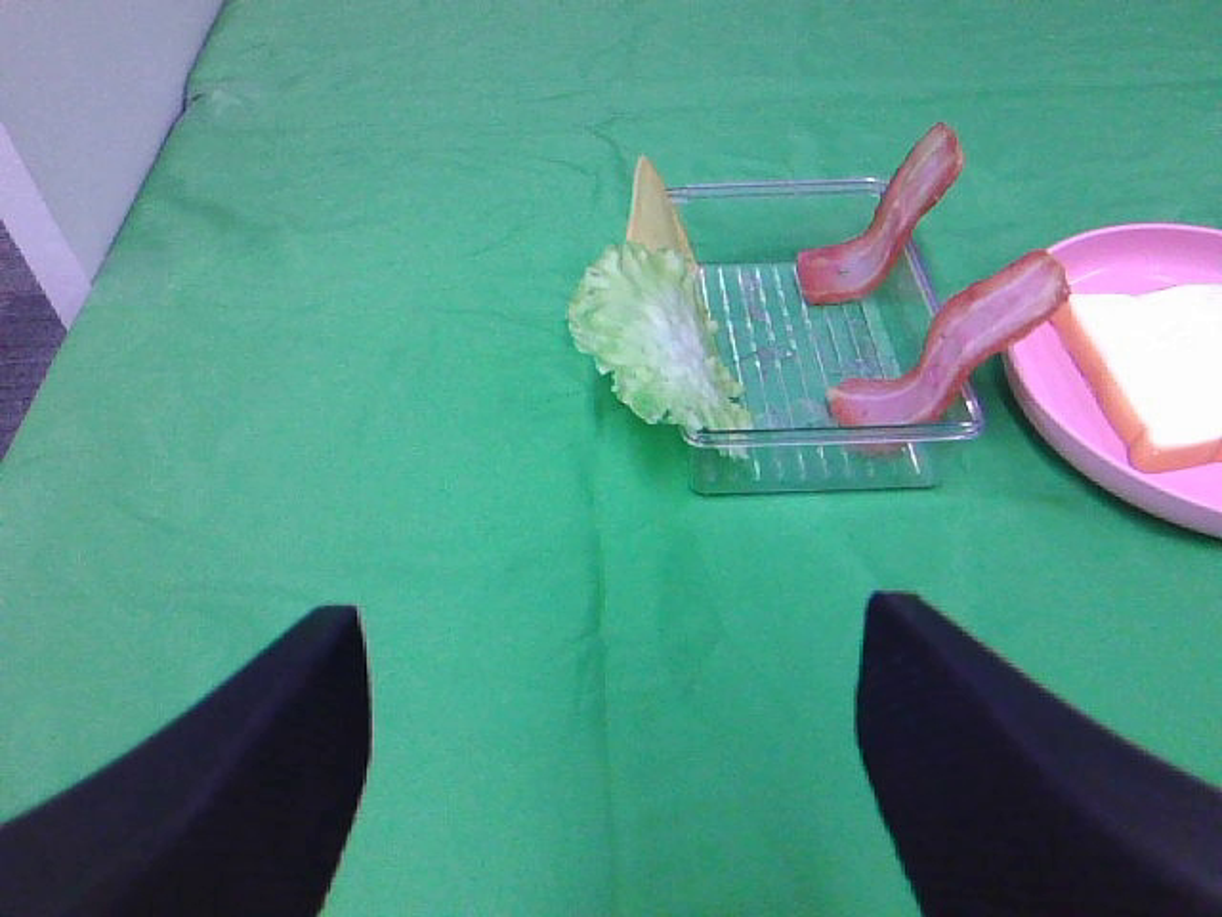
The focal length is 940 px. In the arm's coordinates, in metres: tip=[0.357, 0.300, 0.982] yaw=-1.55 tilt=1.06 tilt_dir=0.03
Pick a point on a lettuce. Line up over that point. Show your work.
Lettuce: pixel (655, 339)
Going straight down, the gripper lands: below the picture
Offset right in the picture ≈ 0.025 m
Offset up in the picture ≈ 0.255 m
Picture right, in the arm's axes = (cos(yaw), sin(yaw)) = (cos(-1.55), sin(-1.55)) = (0.021, -1.000)
Picture up, in the arm's axes = (-sin(yaw), cos(yaw)) = (1.000, 0.021)
Move = offset right · picture right + offset up · picture up = 0.025 · (0.021, -1.000) + 0.255 · (1.000, 0.021) = (0.256, -0.020) m
Goal = tip + move = (0.357, 0.300) + (0.256, -0.020) = (0.613, 0.280) m
Length of the move = √(0.256² + (-0.020)²) = 0.257 m
Lined up before the move (within 0.02 m)? 0.257 ≥ 0.02, so no
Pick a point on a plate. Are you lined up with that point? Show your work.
Plate: pixel (1072, 413)
Going straight down, the gripper lands: below the picture
Offset right in the picture ≈ 0.235 m
Offset up in the picture ≈ 0.252 m
Picture right, in the arm's axes = (cos(yaw), sin(yaw)) = (cos(-1.55), sin(-1.55)) = (0.021, -1.000)
Picture up, in the arm's axes = (-sin(yaw), cos(yaw)) = (1.000, 0.021)
Move = offset right · picture right + offset up · picture up = 0.235 · (0.021, -1.000) + 0.252 · (1.000, 0.021) = (0.257, -0.230) m
Goal = tip + move = (0.357, 0.300) + (0.257, -0.230) = (0.614, 0.070) m
Length of the move = √(0.257² + (-0.230)²) = 0.345 m
Lined up (within 0.02 m)? 0.345 ≥ 0.02, so no
